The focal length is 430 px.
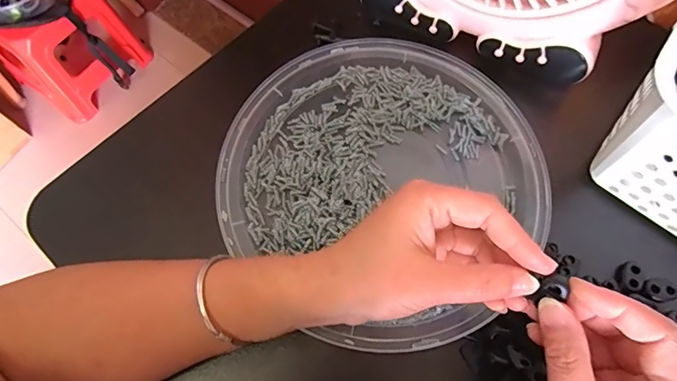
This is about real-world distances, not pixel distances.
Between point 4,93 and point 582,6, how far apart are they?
156.7cm

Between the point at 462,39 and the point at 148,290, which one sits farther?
the point at 462,39

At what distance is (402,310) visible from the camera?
0.731ft

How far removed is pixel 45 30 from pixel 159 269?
113.2cm

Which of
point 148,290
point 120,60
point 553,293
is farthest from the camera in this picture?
point 120,60

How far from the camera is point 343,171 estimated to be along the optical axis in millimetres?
329

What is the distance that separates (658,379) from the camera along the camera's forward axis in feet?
0.63

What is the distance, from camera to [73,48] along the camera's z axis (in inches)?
57.02

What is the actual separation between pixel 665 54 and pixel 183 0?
1538 mm

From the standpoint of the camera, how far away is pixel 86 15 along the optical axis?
113.0 cm

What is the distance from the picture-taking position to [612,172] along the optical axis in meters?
0.31

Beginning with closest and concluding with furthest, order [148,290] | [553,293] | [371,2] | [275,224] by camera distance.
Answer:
[553,293] → [148,290] → [275,224] → [371,2]

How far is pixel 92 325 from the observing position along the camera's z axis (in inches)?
9.61

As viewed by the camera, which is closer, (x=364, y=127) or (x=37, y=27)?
(x=364, y=127)

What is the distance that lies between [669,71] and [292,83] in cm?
25.1

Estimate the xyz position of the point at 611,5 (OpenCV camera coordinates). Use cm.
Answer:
(19.5, -13.2, 30.9)

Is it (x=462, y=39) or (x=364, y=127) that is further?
(x=462, y=39)

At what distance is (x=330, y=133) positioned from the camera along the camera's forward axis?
0.34 m

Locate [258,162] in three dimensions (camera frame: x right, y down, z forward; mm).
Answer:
(-62, -22, 337)

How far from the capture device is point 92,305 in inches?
9.80

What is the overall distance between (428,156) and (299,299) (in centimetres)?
17.1

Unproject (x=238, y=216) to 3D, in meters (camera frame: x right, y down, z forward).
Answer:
(-0.073, 0.019, 0.318)

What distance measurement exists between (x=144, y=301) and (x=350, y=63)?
240 mm
